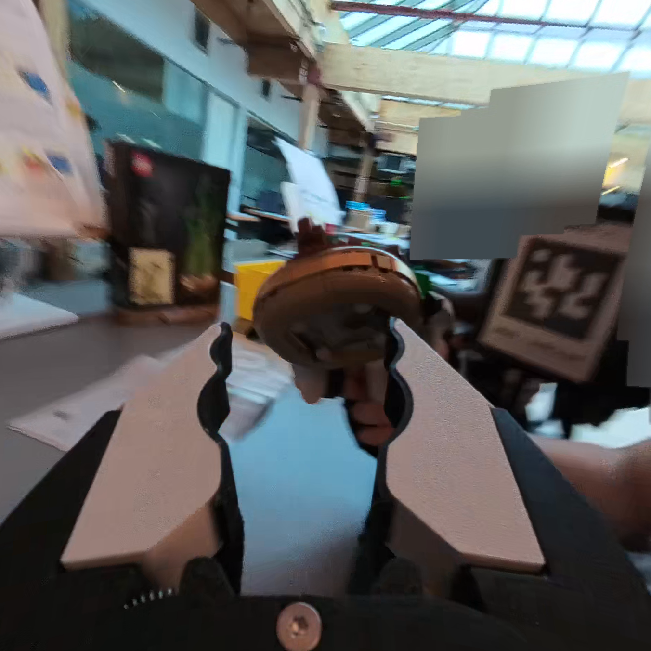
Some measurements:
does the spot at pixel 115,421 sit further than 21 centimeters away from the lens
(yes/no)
no
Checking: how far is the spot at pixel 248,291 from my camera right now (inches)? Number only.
29.6
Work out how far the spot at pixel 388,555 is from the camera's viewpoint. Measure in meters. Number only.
0.252
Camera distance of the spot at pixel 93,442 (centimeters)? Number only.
7.9
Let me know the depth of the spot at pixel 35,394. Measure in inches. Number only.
15.0
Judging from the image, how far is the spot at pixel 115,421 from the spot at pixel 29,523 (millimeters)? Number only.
26
